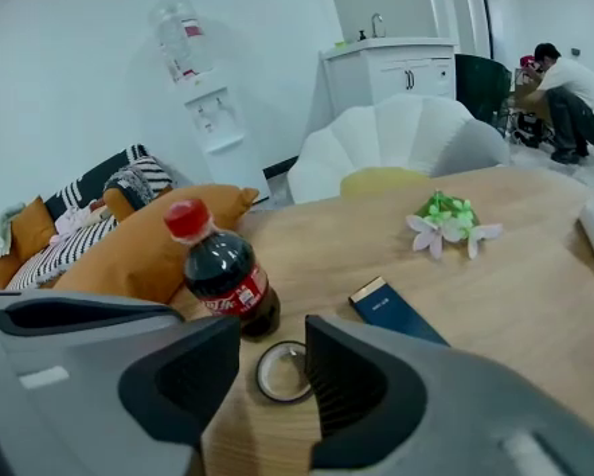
farther one between the surface at <256, 347> and the surface at <312, 402>: the surface at <256, 347>
Euclidean the surface at <312, 402>–the surface at <304, 86>: 161 cm
point-to-point distance the surface at <256, 347>–the surface at <401, 106>: 110 cm
estimated depth of the surface at <401, 106>: 81 cm
camera-nearest of the surface at <327, 265> and the surface at <304, 86>: the surface at <327, 265>
